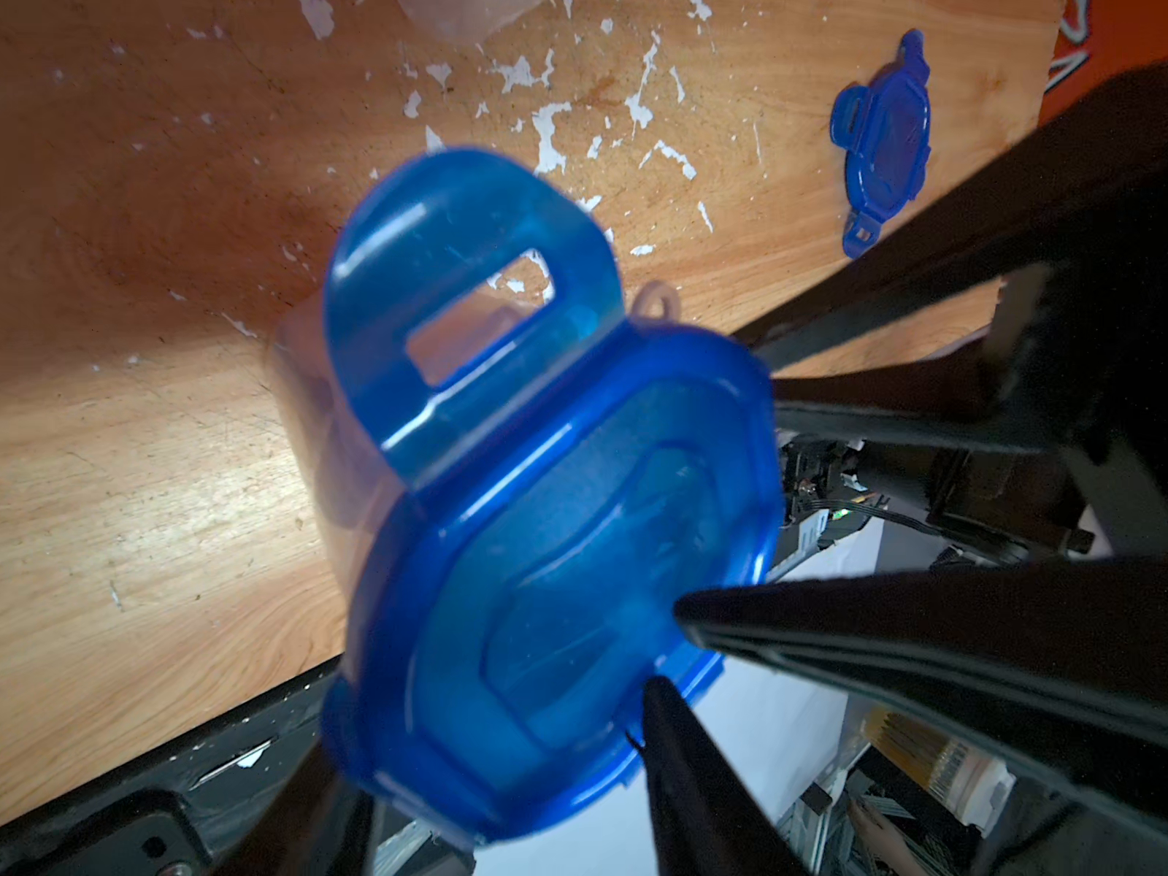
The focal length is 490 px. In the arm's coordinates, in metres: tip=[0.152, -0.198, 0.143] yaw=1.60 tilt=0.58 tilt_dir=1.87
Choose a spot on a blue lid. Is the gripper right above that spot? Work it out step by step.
Blue lid: at (881, 120)
Going straight down, the gripper lands at: (347, 464)
Gap right in the picture ≈ 0.339 m
Gap up in the picture ≈ 0.149 m
Picture right, in the arm's axes = (cos(yaw), sin(yaw)) = (cos(1.60), sin(1.60)) = (-0.029, 1.000)
Picture up, in the arm's axes = (-sin(yaw), cos(yaw)) = (-1.000, -0.029)
Move = gap right × picture right + gap up × picture up = 0.339 × (-0.029, 1.000) + 0.149 × (-1.000, -0.029) = (-0.159, 0.335) m
Goal = tip + move = (0.152, -0.198) + (-0.159, 0.335) = (-0.007, 0.137) m
Distance to move = √((-0.159)² + 0.335²) = 0.371 m
Lined up (within 0.02 m)? 0.371 ≥ 0.02, so no
